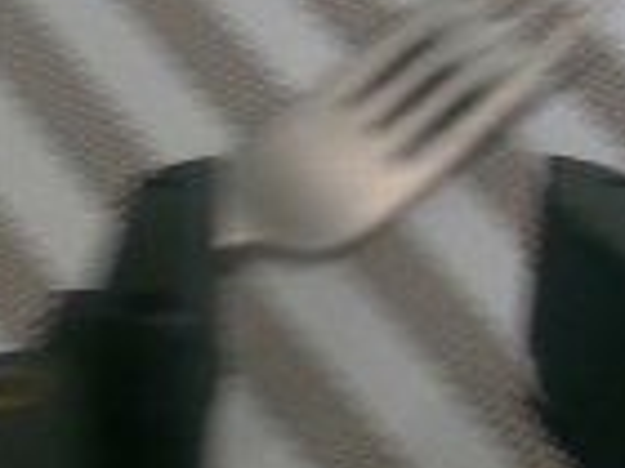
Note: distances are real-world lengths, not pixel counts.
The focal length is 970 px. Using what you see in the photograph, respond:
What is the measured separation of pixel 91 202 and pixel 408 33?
5.6 centimetres

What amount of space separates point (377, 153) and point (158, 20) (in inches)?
1.60

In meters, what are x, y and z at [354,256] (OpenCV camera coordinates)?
(0.006, 0.003, 0.142)

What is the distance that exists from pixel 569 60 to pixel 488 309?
44mm

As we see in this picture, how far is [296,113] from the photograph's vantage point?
0.150 m

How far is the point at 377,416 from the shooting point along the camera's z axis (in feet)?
0.437

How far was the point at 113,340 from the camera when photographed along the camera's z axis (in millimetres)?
78

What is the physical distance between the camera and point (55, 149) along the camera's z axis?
14.7 cm

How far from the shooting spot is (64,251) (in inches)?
5.54

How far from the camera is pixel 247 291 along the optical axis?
139 millimetres

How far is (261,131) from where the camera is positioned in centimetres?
14.9

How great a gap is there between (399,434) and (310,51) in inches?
2.42

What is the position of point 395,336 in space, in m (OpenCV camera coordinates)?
(0.012, 0.015, 0.138)

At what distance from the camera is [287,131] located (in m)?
0.149

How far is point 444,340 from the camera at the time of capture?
0.138 meters

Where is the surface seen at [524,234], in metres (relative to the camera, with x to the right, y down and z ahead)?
(0.031, 0.000, 0.144)
